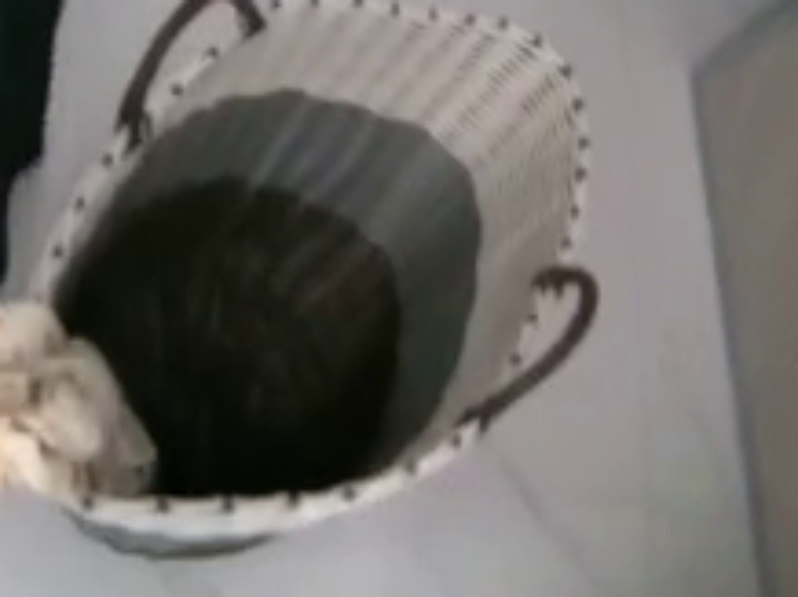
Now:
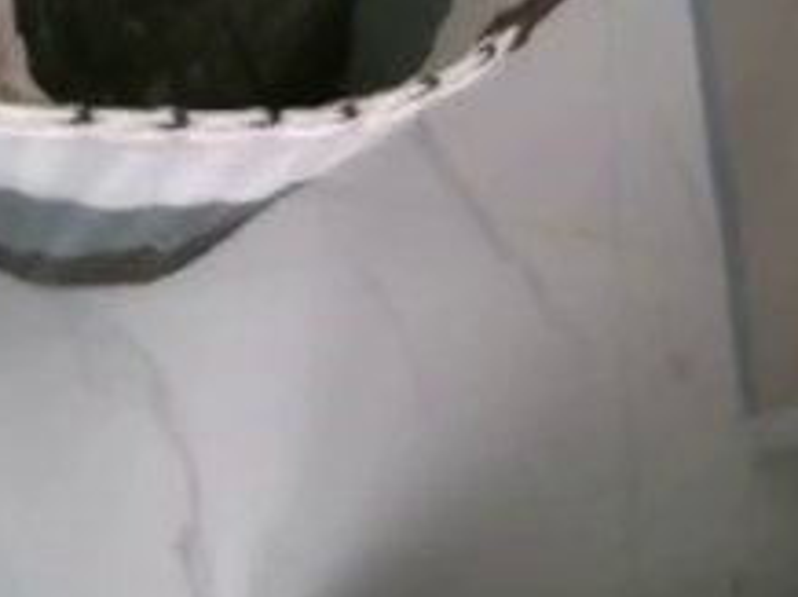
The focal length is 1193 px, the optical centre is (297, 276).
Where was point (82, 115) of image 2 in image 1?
[161, 506]
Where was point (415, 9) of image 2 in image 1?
[435, 360]
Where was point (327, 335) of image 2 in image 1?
[386, 594]
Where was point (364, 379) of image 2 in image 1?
out of view
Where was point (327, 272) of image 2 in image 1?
[387, 540]
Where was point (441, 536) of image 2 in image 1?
out of view
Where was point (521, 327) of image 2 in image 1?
[559, 585]
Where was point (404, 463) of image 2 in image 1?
out of view
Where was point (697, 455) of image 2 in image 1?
out of view
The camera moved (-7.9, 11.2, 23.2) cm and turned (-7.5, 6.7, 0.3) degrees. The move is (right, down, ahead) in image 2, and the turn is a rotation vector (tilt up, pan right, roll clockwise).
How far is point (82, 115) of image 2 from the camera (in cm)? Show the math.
Match in image 1: (161, 506)
Lens distortion: small
Corrected for the turn = (161, 506) rotated by (7.5, -6.7, -0.3) degrees = (21, 351)
Disparity in y = 351 - 115 = 236 px
Pixels from centre = 351 - 276 = 75 px
Depth = (focal length * move down - pixels from centre * move ahead) / disparity = (1193 * 11.2 - 75 * 23.2) / 236 = (13361.6 - 1740) / 236 = 11621.6 / 236 = 49.2 cm
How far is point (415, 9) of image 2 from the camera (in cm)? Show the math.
Match in image 1: (435, 360)
Lens distortion: small
Corrected for the turn = (435, 360) rotated by (7.5, -6.7, -0.3) degrees = (295, 203)
Disparity in y = 203 - 9 = 194 px
Pixels from centre = 203 - 276 = -73 px
Depth = (focal length * move down - pixels from centre * move ahead) / disparity = (1193 * 11.2 - (-73) * 23.2) / 194 = (13361.6 - (-1693.6)) / 194 = 15055.2 / 194 = 77.6 cm
